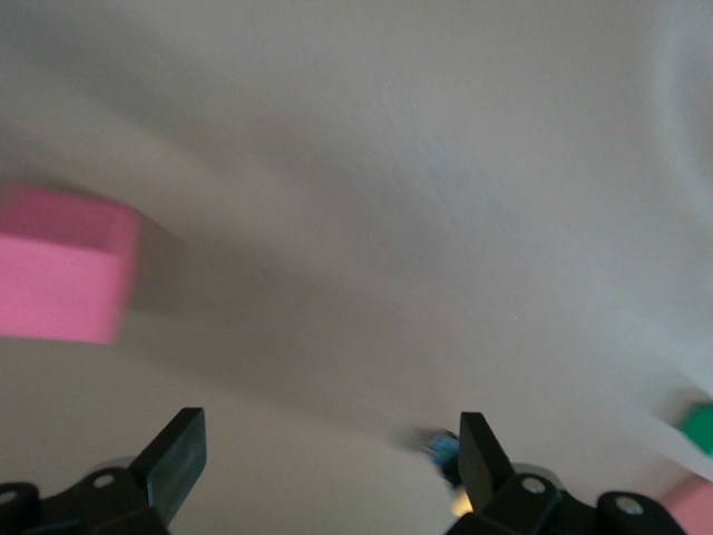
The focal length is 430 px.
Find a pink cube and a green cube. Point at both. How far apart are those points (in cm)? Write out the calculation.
Pink cube: pixel (68, 244), depth ≈ 21.3 cm
Green cube: pixel (696, 426), depth ≈ 57.5 cm
Difference in the image plane ≈ 63.7 cm
Depth difference = 57.5 - 21.3 = 36.2 cm
Straight-line distance = √(difference in the image plane² + depth difference²) = √(63.7² + 36.2²) = 73.3 cm
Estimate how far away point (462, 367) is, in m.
0.415
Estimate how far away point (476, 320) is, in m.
0.386
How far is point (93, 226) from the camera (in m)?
0.234
